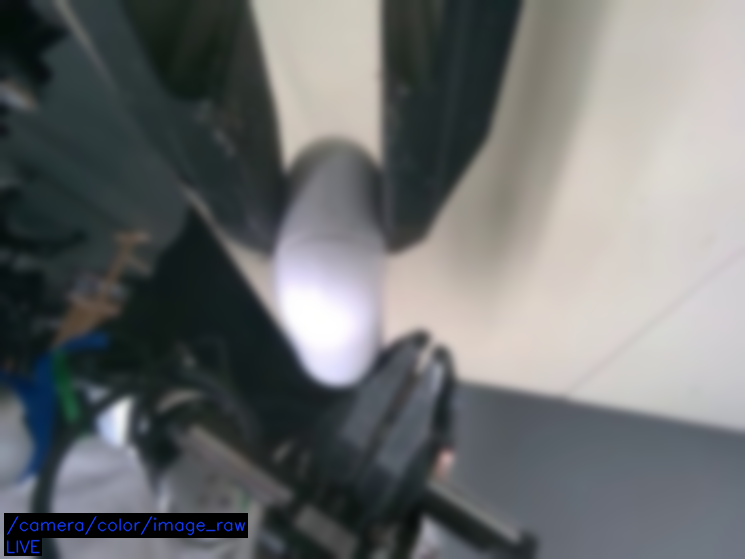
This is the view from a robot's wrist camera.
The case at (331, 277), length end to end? approximately 4.9 centimetres
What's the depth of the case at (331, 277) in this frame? approximately 7.7 centimetres
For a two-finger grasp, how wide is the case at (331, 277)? approximately 2.0 centimetres
